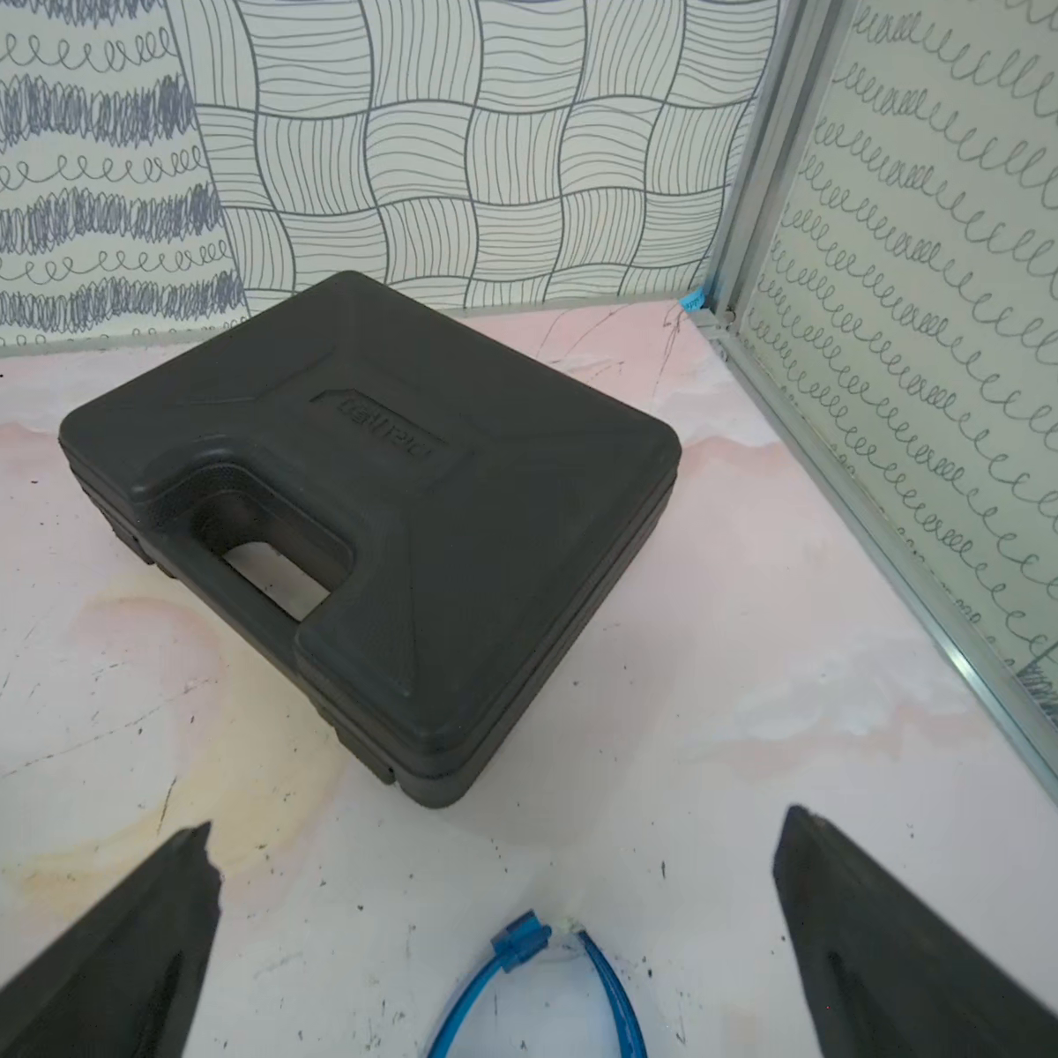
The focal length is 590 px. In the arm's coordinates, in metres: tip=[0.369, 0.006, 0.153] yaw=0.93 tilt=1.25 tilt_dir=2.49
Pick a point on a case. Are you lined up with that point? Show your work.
Case: at (356, 435)
Going straight down, the gripper lands at: (479, 992)
Offset right in the picture ≈ -0.059 m
Offset up in the picture ≈ 0.178 m
Picture right, in the arm's axes = (cos(yaw), sin(yaw)) = (cos(0.93), sin(0.93)) = (0.598, 0.802)
Picture up, in the arm's axes = (-sin(yaw), cos(yaw)) = (-0.802, 0.598)
Move = offset right · picture right + offset up · picture up = -0.059 · (0.598, 0.802) + 0.178 · (-0.802, 0.598) = (-0.178, 0.059) m
Goal = tip + move = (0.369, 0.006) + (-0.178, 0.059) = (0.191, 0.065) m
Length of the move = √((-0.178)² + 0.059²) = 0.188 m
Lined up (within 0.02 m)? 0.188 ≥ 0.02, so no
